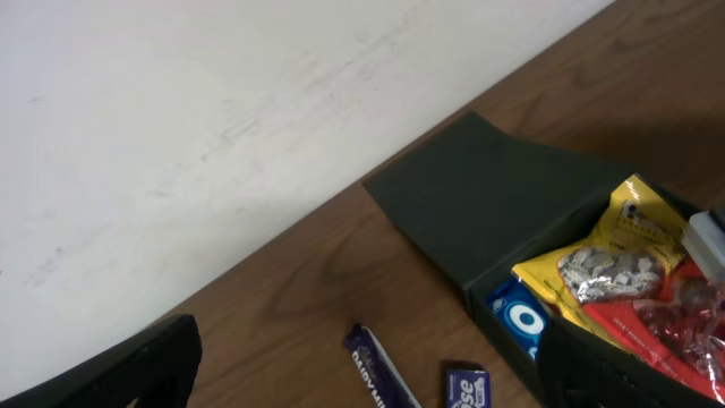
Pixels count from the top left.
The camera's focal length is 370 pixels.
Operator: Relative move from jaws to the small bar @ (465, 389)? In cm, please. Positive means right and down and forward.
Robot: [9.0, 22.1, 15.2]
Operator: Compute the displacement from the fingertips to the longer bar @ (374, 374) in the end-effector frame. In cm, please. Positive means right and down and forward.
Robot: [0.9, 23.1, 17.5]
